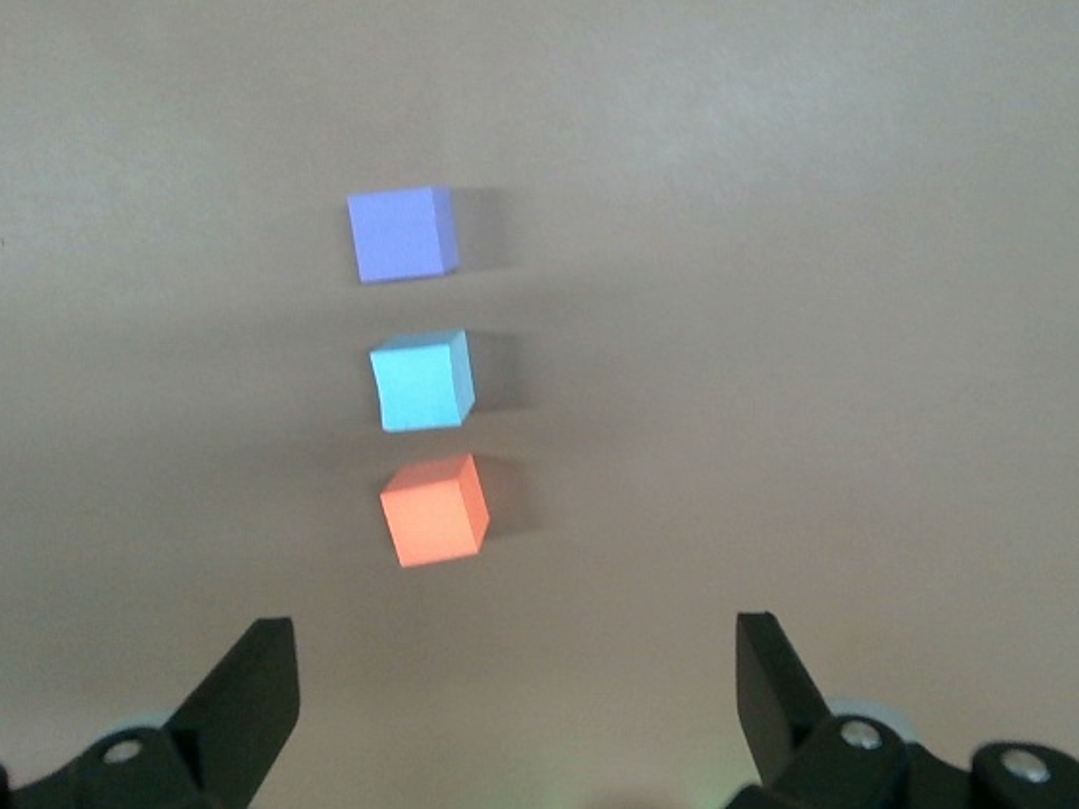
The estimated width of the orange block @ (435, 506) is 7.9 centimetres.
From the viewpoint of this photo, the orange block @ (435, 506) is 56.1 centimetres away.
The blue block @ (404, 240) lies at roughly 51.8 centimetres from the camera.
